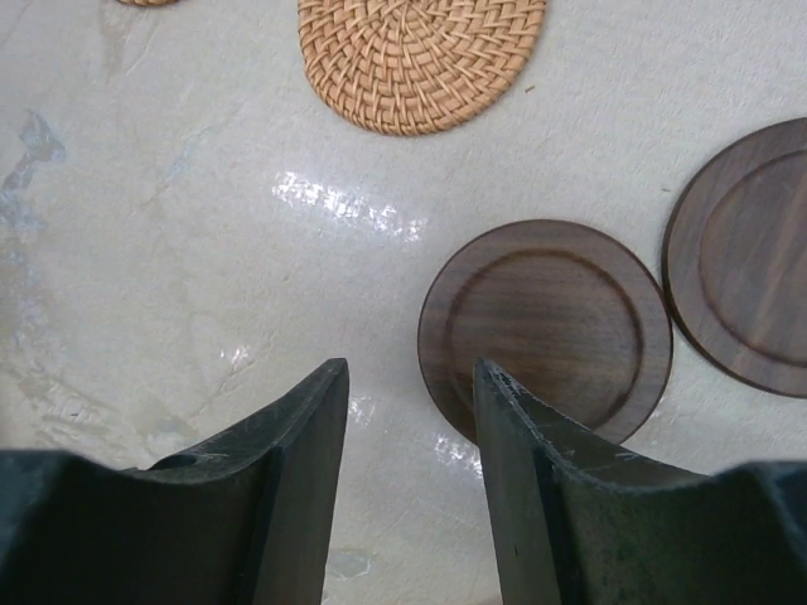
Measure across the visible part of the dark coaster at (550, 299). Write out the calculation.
Real size ≈ 8.8 cm
Opposite edges: (419, 329), (670, 332)
Apparent size = √((670 - 419)² + (332 - 329)²) = 251 px
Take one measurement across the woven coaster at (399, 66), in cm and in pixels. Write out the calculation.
Real size ≈ 8.5 cm
Opposite edges: (305, 67), (522, 67)
Apparent size = 522 - 305 = 217 px
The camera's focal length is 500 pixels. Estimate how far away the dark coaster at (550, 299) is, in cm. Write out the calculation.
Distance from the camera = focal length · real size / apparent size = 500 · 8.8 / 251 = 17.5 cm
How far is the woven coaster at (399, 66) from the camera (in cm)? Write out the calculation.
Distance from the camera = focal length · real size / apparent size = 500 · 8.5 / 217 = 19.6 cm
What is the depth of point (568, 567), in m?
0.07
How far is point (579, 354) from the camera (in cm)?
17.5
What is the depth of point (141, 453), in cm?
23.4
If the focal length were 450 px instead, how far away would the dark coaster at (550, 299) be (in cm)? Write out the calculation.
Distance from the camera = focal length · real size / apparent size = 450 · 8.8 / 251 = 15.8 cm
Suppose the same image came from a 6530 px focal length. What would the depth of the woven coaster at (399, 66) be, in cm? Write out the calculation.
Distance from the camera = focal length · real size / apparent size = 6530 · 8.5 / 217 = 255.8 cm
